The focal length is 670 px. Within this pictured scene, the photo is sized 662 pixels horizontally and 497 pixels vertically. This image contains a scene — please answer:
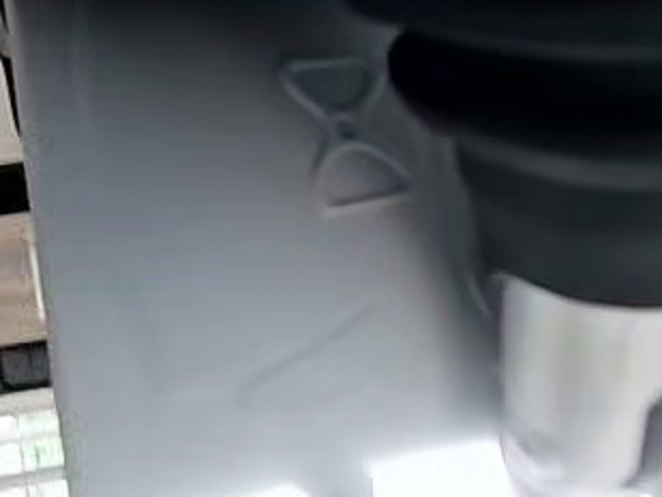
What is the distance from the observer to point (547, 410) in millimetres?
87

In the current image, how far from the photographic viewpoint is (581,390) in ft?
0.271

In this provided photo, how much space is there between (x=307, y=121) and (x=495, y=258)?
0.029 meters

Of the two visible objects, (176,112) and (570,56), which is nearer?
(570,56)

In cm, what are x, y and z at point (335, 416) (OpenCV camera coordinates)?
(0.0, 2.3, 9.3)

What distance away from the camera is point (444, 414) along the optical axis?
0.312ft

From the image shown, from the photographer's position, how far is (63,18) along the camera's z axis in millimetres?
84

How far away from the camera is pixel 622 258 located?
2.76 inches

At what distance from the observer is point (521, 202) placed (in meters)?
0.072

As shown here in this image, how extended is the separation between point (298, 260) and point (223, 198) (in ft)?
0.042

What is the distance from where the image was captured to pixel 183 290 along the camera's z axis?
0.085 m

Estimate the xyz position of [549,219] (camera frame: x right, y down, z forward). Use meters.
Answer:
(0.021, -0.003, 0.070)

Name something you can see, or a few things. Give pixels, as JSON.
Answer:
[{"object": "mug", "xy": [202, 279]}]

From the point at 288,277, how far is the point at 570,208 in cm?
3.5

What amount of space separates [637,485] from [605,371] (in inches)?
0.61

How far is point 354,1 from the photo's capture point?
7.4 cm
